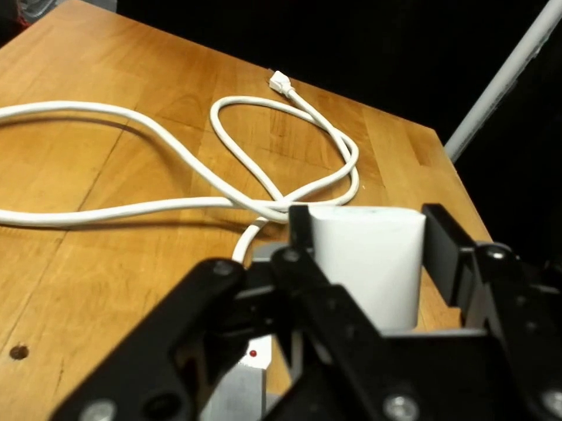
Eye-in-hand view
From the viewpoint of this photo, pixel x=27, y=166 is 35.4 cm away.
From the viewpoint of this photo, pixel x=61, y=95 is 43.7 cm away.
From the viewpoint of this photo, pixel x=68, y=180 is 35.8 cm away.
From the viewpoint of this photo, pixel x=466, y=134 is 80.0 cm away.
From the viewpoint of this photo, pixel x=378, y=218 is 14.7 cm away.
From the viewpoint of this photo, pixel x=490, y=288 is 9.8 cm away.
